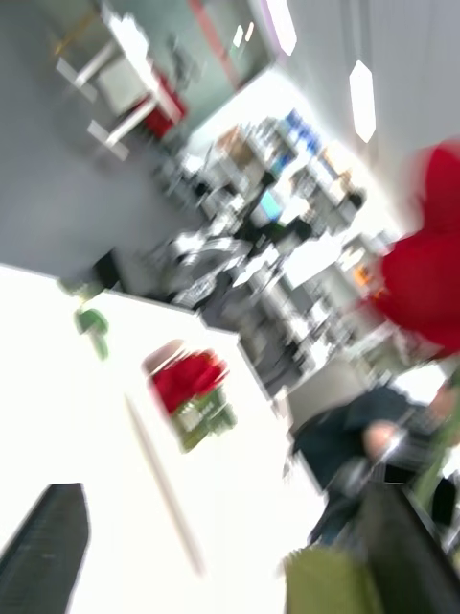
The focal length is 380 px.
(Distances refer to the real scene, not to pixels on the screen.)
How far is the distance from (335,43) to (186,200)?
9.010ft

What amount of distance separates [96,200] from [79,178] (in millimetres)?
207

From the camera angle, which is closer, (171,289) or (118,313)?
(118,313)

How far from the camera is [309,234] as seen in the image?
2049mm

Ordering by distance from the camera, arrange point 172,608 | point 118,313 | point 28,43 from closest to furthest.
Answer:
point 172,608, point 118,313, point 28,43

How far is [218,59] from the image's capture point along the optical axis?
18.937ft

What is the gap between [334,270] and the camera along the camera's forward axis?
5688mm

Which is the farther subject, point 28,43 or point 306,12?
point 306,12

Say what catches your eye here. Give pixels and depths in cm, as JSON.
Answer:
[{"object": "red rose", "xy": [187, 379], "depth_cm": 61.6}]

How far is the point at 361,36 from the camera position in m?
3.915

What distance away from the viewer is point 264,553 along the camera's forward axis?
63.1 centimetres

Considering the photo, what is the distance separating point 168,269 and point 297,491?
5.307 ft

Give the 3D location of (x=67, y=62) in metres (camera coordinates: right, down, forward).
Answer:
(-1.943, -2.966, 4.504)

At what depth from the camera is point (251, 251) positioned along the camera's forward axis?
7.258 feet

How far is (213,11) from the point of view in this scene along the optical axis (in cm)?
531.9

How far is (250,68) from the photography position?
5951 millimetres

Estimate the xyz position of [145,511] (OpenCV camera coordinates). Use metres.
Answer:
(-0.105, 0.260, 0.474)

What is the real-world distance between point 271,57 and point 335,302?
13.244 feet
